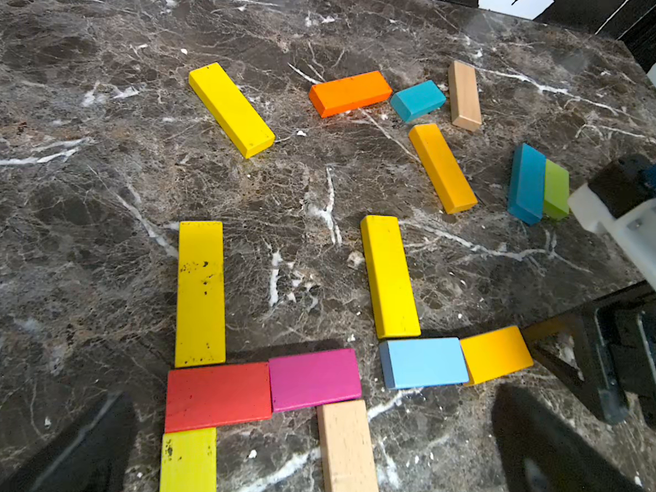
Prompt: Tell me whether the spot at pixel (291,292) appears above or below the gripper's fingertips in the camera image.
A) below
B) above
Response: B

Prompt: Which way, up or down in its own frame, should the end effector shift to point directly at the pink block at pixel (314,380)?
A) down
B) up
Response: A

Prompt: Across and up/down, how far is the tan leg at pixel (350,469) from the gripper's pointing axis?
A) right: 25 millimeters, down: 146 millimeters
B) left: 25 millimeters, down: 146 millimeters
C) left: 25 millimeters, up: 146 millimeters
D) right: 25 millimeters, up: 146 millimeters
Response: A

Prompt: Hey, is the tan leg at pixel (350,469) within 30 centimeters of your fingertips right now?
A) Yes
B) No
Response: A

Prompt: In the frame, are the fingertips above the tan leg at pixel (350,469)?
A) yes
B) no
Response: A

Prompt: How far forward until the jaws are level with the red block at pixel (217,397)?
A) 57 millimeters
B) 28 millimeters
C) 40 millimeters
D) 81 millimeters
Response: D

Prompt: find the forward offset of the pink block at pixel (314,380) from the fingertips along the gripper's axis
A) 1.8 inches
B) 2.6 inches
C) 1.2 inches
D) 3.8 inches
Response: D

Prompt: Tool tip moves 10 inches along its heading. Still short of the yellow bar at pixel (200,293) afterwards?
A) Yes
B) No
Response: B

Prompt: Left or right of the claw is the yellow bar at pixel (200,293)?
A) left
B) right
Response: A

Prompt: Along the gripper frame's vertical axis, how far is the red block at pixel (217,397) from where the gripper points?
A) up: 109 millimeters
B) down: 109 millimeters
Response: B

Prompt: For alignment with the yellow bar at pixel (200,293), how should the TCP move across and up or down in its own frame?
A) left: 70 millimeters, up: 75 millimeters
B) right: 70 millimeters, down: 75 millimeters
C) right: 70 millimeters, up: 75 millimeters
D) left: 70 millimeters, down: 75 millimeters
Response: D

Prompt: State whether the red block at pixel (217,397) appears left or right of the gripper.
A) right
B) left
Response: B

